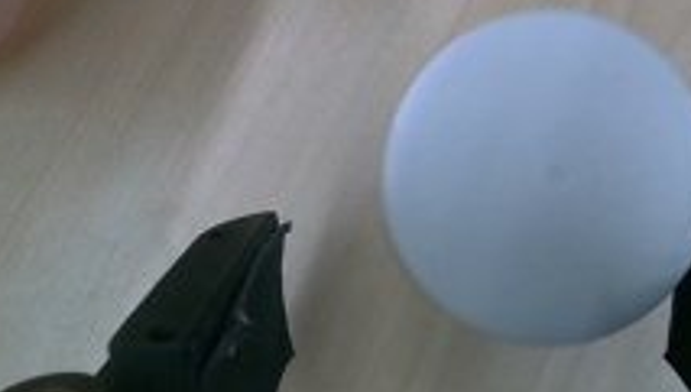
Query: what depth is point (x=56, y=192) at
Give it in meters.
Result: 0.137 meters
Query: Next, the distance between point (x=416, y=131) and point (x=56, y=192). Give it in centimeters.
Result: 7.8 centimeters
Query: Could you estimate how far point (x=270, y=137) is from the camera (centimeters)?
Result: 13.6 centimeters
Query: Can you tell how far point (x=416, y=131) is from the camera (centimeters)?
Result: 9.1 centimeters
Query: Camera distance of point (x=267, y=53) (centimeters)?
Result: 13.7 centimeters
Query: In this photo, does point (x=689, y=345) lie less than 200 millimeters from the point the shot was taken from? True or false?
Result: True
